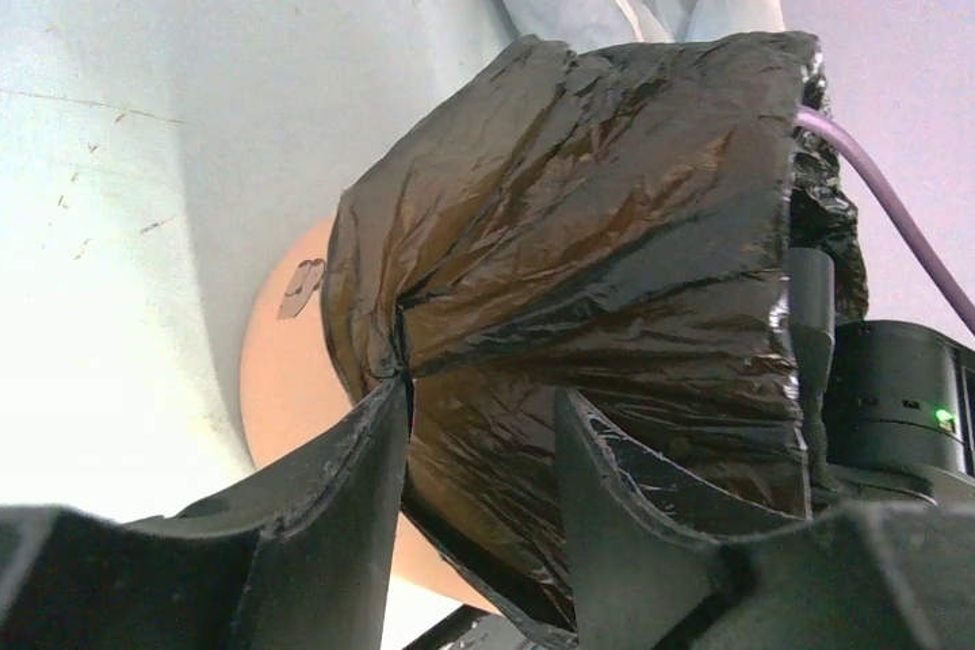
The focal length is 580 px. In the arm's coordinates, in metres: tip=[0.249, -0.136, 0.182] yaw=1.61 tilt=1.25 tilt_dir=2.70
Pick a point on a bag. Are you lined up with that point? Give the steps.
Bag: pixel (582, 230)
Spot straight below the gripper: (152, 397)
Error right in the image ≈ 0.007 m
Error up in the image ≈ 0.041 m
Image right, in the arm's axes = (cos(yaw), sin(yaw)) = (cos(1.61), sin(1.61)) = (-0.039, 0.999)
Image up, in the arm's axes = (-sin(yaw), cos(yaw)) = (-0.999, -0.039)
Move = error right * image right + error up * image up = 0.007 * (-0.039, 0.999) + 0.041 * (-0.999, -0.039) = (-0.041, 0.005) m
New position = tip + move = (0.249, -0.136) + (-0.041, 0.005) = (0.208, -0.131) m
Distance to move = sqrt((-0.041)^2 + 0.005^2) = 0.041 m
Lined up (within 0.02 m)? 0.041 >= 0.02, so no
